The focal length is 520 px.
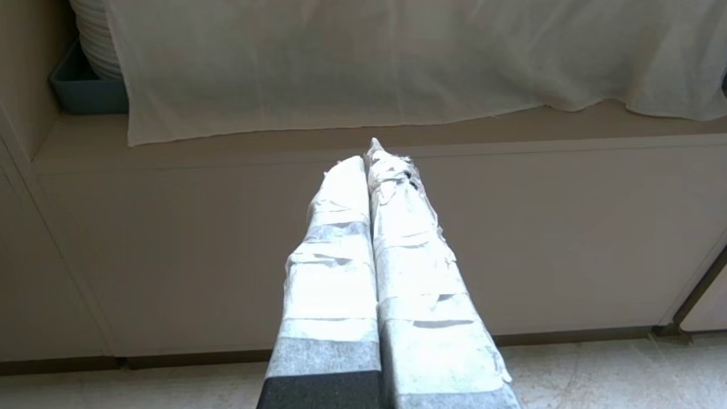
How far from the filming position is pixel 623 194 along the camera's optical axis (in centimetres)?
61.2

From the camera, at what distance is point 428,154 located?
54.4cm

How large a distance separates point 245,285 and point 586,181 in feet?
1.387

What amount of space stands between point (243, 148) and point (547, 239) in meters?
0.384

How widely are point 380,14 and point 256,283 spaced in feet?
1.157

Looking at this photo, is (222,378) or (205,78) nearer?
(205,78)

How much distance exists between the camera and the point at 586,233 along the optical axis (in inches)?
25.47

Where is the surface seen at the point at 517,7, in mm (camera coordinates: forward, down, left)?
(538, -203, -158)

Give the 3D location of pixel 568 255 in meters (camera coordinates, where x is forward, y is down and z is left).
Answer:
(0.670, 0.066, -0.257)

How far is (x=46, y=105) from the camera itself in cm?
52.5

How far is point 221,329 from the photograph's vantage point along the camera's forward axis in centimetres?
69.8

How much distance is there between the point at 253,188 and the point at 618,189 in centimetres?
41.3

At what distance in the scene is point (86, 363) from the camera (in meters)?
0.736

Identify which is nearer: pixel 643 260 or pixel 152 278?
pixel 152 278

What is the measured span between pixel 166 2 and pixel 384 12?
0.714ft

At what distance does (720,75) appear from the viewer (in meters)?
0.573

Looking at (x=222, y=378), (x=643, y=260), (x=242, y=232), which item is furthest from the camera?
(x=222, y=378)

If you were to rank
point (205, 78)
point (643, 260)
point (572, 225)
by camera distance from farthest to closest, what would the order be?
point (643, 260)
point (572, 225)
point (205, 78)

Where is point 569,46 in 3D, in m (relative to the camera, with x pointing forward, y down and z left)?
(0.566, -0.170, -0.220)

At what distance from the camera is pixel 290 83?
1.811 feet

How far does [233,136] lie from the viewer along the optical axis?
53.7 centimetres

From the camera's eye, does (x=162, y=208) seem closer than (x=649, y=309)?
Yes

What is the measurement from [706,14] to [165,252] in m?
0.638
